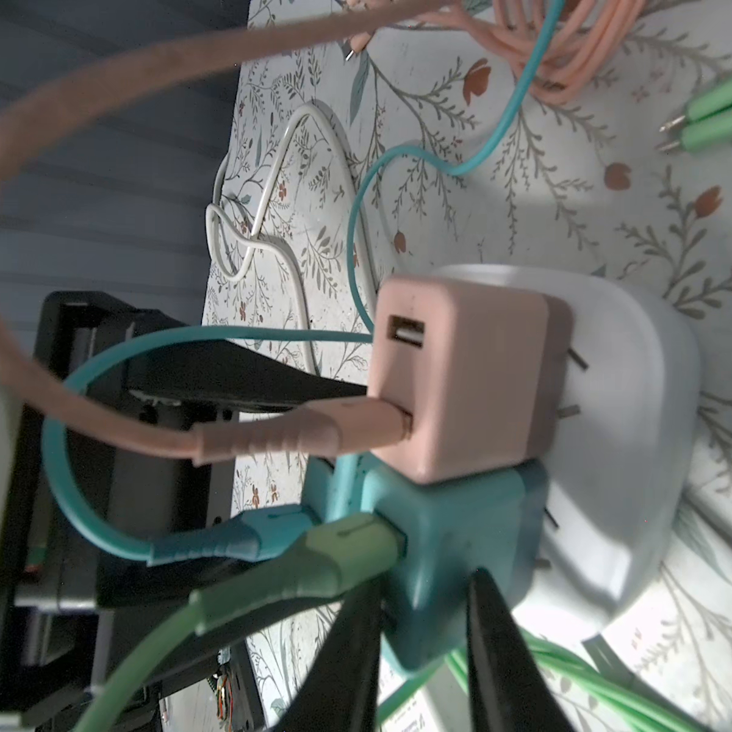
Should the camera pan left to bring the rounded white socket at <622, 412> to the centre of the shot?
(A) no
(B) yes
A
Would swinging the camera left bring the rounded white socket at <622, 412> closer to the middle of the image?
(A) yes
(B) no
B
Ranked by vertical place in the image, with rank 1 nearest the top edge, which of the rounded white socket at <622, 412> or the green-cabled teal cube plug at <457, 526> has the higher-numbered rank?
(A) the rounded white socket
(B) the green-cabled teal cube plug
B
